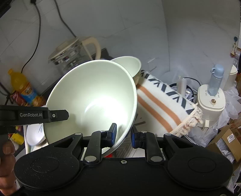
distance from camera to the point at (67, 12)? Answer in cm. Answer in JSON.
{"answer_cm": 36.2}

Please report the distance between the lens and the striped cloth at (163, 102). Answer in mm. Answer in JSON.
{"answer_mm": 312}

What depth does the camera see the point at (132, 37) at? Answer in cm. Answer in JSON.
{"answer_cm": 64.9}

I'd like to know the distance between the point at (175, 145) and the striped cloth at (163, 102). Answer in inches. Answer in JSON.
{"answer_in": 10.1}

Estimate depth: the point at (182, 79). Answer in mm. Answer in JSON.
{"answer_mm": 733}

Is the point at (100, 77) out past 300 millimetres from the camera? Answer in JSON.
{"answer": false}

